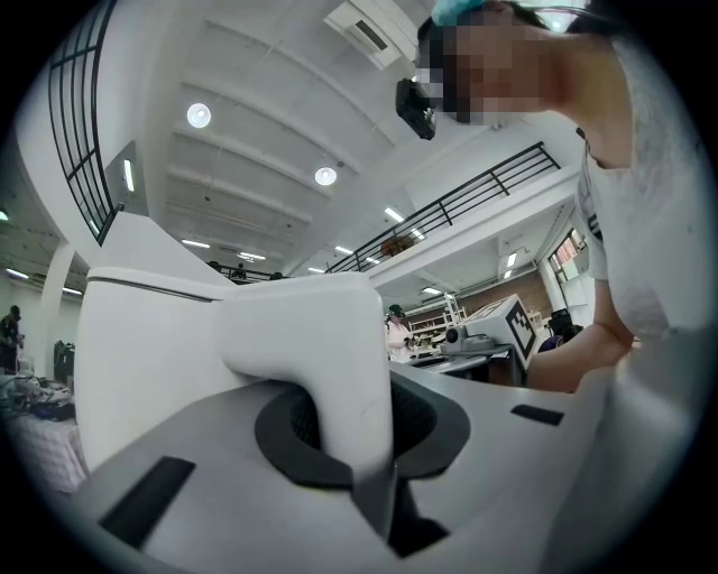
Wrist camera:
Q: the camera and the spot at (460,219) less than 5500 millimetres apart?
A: yes
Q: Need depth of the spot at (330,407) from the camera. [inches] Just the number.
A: 2.7
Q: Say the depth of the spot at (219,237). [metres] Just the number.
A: 5.225
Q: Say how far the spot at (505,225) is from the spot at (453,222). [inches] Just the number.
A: 40.3
